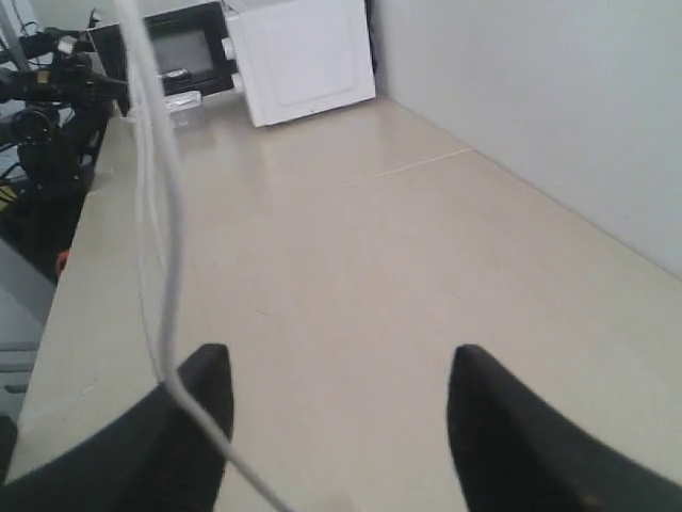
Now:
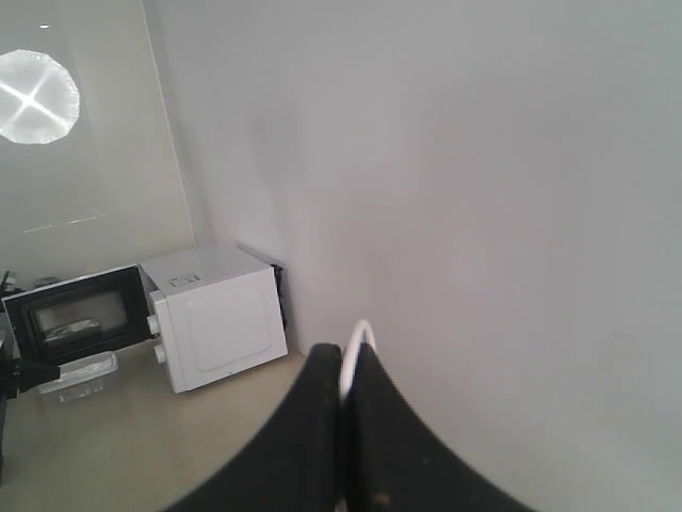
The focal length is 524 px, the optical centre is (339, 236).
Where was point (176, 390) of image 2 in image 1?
[256, 124]
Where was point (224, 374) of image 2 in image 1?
[305, 113]
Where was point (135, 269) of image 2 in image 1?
[218, 5]
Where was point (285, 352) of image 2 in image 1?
[372, 95]
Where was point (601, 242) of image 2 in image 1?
out of view
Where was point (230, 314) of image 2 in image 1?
[311, 42]
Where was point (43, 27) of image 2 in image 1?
out of view
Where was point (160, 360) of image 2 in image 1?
[238, 90]
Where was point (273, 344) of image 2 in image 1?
[359, 83]
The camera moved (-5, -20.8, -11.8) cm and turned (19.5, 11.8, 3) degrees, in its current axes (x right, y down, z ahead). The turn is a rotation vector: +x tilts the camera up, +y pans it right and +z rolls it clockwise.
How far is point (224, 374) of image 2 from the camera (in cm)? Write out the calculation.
In image 1: (305, 113)
Lens distortion: small
Without the rotation = (305, 113) rotated by (-19.5, -11.8, -3) degrees = (193, 298)
Shift in y = 298 − 374 = -76 px
Pixels from centre = 298 − 236 = 62 px
Depth = (focal length × move down − pixels from centre × move ahead) ÷ shift = (524 × (-20.8) − 62 × (-11.8)) ÷ (-76) = (-10899.2 − (-731.6)) ÷ (-76) = -10167.6 ÷ (-76) = 133.8 cm
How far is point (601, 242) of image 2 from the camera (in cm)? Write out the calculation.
In image 1: out of view, so can't triangulate
Depth ≈ 53.6 cm
